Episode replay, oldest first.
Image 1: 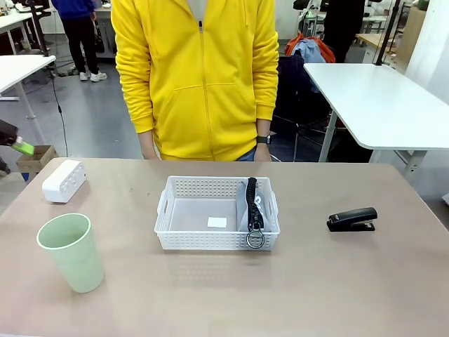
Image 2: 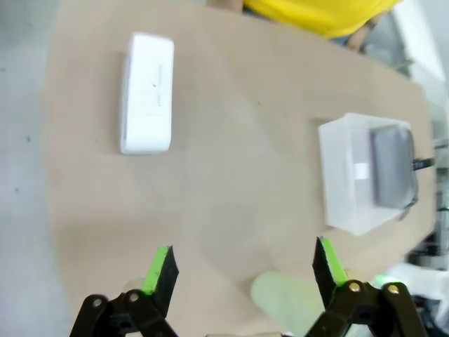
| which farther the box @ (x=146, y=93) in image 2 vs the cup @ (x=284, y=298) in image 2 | cup |
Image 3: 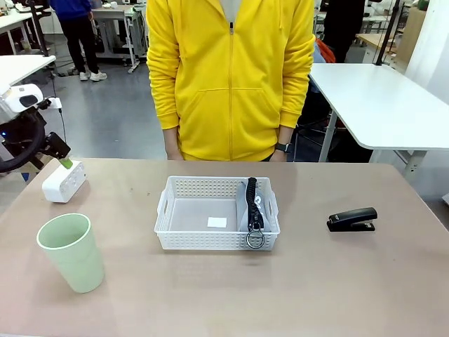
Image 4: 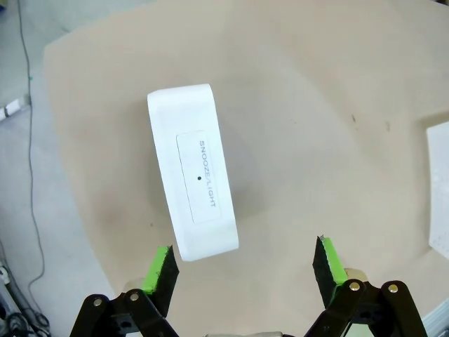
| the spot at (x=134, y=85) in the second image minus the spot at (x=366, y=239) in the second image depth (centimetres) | -29.7 |
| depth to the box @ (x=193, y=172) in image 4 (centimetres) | 17.6 |
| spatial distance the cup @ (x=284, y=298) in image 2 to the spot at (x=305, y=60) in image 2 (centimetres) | 42.9 |
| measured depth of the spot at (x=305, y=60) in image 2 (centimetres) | 45.1 |
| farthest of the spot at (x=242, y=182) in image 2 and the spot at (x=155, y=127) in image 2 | spot at (x=242, y=182) in image 2 |
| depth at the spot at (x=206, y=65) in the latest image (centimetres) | 22.9 |
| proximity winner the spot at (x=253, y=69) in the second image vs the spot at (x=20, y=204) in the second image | spot at (x=20, y=204) in the second image |
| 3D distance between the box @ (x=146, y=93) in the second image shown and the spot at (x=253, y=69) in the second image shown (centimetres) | 21.3 |
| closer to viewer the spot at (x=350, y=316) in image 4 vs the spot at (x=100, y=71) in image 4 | spot at (x=350, y=316) in image 4 |
